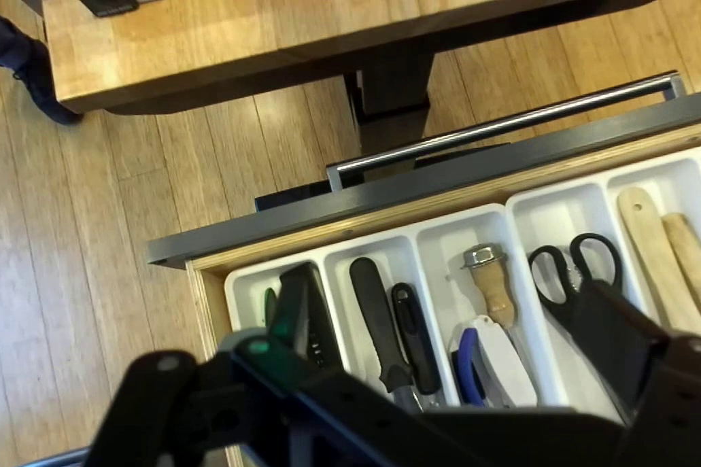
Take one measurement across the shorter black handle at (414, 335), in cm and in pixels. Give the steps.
Physical size ≈ 11.2 cm
Endpoints: (399, 283), (431, 394)
Size in the image = √((431 − 399)² + (394 − 283)²) = 116 px
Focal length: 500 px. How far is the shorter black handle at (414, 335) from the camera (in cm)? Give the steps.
Depth = focal length × physical size / size in the image = 500 × 11.2 / 116 = 48.3 cm
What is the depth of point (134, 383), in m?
0.102
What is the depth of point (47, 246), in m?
1.399
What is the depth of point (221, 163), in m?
1.372
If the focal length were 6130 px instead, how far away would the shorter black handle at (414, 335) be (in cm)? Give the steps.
Depth = focal length × physical size / size in the image = 6130 × 11.2 / 116 = 591.9 cm
